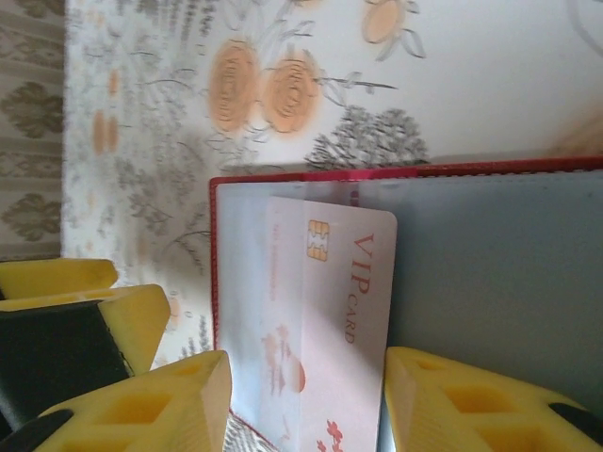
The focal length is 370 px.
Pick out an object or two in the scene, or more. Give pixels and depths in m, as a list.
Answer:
- pale pink credit card (344, 301): 0.110 m

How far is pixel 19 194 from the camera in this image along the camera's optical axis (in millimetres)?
477

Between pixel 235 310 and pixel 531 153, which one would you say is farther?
pixel 235 310

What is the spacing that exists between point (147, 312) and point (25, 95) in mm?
457

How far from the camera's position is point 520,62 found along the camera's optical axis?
0.257 feet

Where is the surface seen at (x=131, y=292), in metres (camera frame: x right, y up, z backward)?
(-0.067, -0.026, -0.141)

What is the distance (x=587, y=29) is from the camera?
0.229 feet

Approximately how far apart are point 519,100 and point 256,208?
0.310 feet

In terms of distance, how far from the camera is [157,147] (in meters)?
0.223

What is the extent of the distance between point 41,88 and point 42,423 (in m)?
0.530

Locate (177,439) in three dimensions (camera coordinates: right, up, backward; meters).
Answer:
(-0.020, -0.033, -0.057)

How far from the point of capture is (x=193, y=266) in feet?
0.639

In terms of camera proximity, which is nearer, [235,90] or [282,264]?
[282,264]

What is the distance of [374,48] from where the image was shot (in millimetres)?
106

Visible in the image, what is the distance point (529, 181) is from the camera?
76mm

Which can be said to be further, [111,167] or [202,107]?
[111,167]

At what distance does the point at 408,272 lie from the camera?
3.83 inches

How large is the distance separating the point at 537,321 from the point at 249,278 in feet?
0.335
